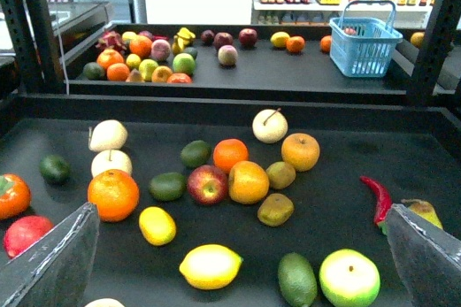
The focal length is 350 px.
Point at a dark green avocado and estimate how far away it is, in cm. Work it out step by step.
Location: (295, 280)
Edges: (279, 284), (315, 278)
Size in pixels = sqrt((315 - 279)**2 + (284 - 278)**2) = 36 px
True size ~ 5.5 cm
Depth = focal length * true size / size in pixels = 350 * 5.5 / 36 = 53.5 cm
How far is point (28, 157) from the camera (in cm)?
88.2
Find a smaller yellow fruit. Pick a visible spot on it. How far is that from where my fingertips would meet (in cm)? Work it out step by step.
Where the fingertips would meet: at (238, 217), depth ~ 10.0 cm
Smaller yellow fruit: at (157, 225), depth ~ 61.8 cm
Ahead = object depth - fingertip depth = 61.8 - 10.0 = 51.8 cm
Right of the fingertips ~ -10.1 cm
Down from the fingertips ~ 13.0 cm
Straight-line distance = sqrt(ahead**2 + right**2 + down**2) = sqrt(51.8**2 + (-10.1)**2 + 13.0**2) = 54.4 cm
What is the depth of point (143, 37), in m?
1.759
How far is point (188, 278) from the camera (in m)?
0.543
